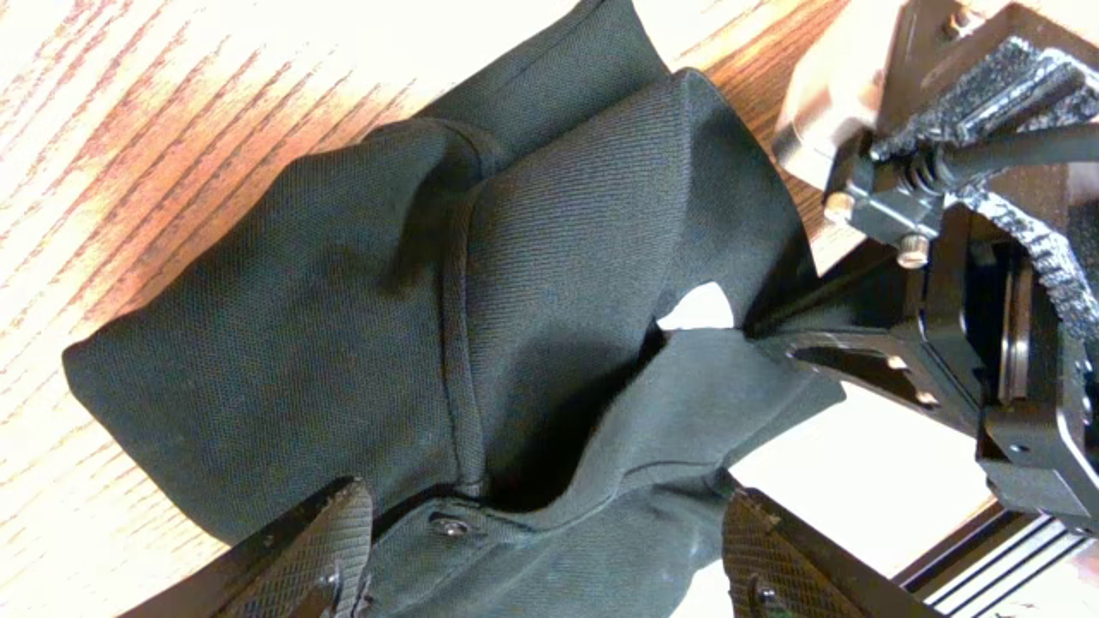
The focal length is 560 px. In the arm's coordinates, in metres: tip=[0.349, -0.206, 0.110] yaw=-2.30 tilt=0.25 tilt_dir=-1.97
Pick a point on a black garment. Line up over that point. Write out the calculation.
Black garment: at (402, 340)
Spot straight below the gripper: (492, 344)
Error right in the image ≈ -0.025 m
Error up in the image ≈ -0.002 m
Image right, in the arm's axes = (cos(yaw), sin(yaw)) = (cos(-2.30), sin(-2.30)) = (-0.666, -0.746)
Image up, in the arm's axes = (-sin(yaw), cos(yaw)) = (0.746, -0.666)
Move = error right · image right + error up · image up = -0.025 · (-0.666, -0.746) + (-0.002) · (0.746, -0.666) = (0.015, 0.020) m
New position = tip + move = (0.349, -0.206) + (0.015, 0.020) = (0.364, -0.186) m
Length of the move = √(0.015² + 0.020²) = 0.025 m
Lined up to begin with (within 0.02 m)? 0.025 ≥ 0.02, so no
